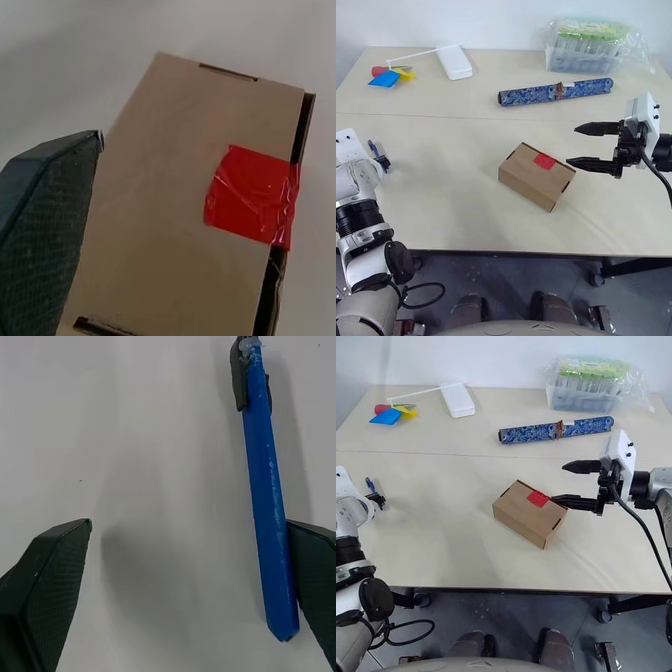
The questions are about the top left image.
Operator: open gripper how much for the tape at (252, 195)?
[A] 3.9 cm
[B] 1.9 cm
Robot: [A]
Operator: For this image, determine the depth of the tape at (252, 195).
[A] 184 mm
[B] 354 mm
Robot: [A]
